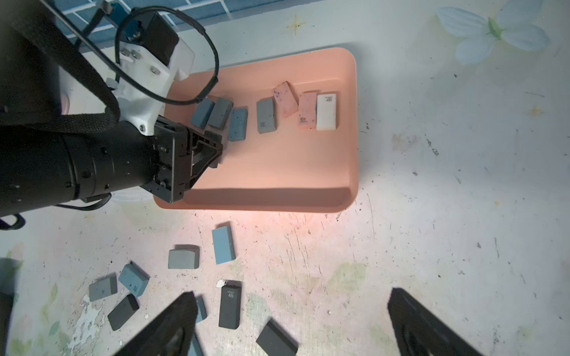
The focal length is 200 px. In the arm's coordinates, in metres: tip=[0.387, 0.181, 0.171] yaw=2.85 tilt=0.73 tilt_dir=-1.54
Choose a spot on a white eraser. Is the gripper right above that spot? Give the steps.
White eraser: at (325, 99)
Going straight down, the gripper lands at: (323, 257)
Gap right in the image ≈ 0.011 m
Gap up in the image ≈ 0.192 m
Image right, in the arm's axes = (cos(yaw), sin(yaw)) = (cos(2.85), sin(2.85)) = (-0.958, 0.287)
Image up, in the arm's axes = (-sin(yaw), cos(yaw)) = (-0.287, -0.958)
Move = gap right · image right + gap up · image up = 0.011 · (-0.958, 0.287) + 0.192 · (-0.287, -0.958) = (-0.066, -0.181) m
Goal = tip + move = (0.387, 0.181) + (-0.066, -0.181) = (0.321, 0.000) m
Length of the move = √((-0.066)² + (-0.181)²) = 0.193 m
Lined up (within 0.02 m)? 0.193 ≥ 0.02, so no
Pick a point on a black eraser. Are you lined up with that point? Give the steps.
Black eraser: at (230, 302)
Going straight down, the gripper lands at: (323, 257)
Gap right in the image ≈ -0.119 m
Gap up in the image ≈ -0.053 m
Image right, in the arm's axes = (cos(yaw), sin(yaw)) = (cos(2.85), sin(2.85)) = (-0.958, 0.287)
Image up, in the arm's axes = (-sin(yaw), cos(yaw)) = (-0.287, -0.958)
Move = gap right · image right + gap up · image up = -0.119 · (-0.958, 0.287) + (-0.053) · (-0.287, -0.958) = (0.129, 0.017) m
Goal = tip + move = (0.387, 0.181) + (0.129, 0.017) = (0.516, 0.198) m
Length of the move = √(0.129² + 0.017²) = 0.130 m
Lined up (within 0.02 m)? 0.130 ≥ 0.02, so no
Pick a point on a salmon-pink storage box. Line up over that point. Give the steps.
Salmon-pink storage box: at (291, 169)
Going straight down, the gripper lands at: (323, 257)
Gap right in the image ≈ -0.039 m
Gap up in the image ≈ 0.106 m
Image right, in the arm's axes = (cos(yaw), sin(yaw)) = (cos(2.85), sin(2.85)) = (-0.958, 0.287)
Image up, in the arm's axes = (-sin(yaw), cos(yaw)) = (-0.287, -0.958)
Move = gap right · image right + gap up · image up = -0.039 · (-0.958, 0.287) + 0.106 · (-0.287, -0.958) = (0.007, -0.113) m
Goal = tip + move = (0.387, 0.181) + (0.007, -0.113) = (0.394, 0.068) m
Length of the move = √(0.007² + (-0.113)²) = 0.113 m
Lined up before moving (within 0.02 m)? 0.113 ≥ 0.02, so no
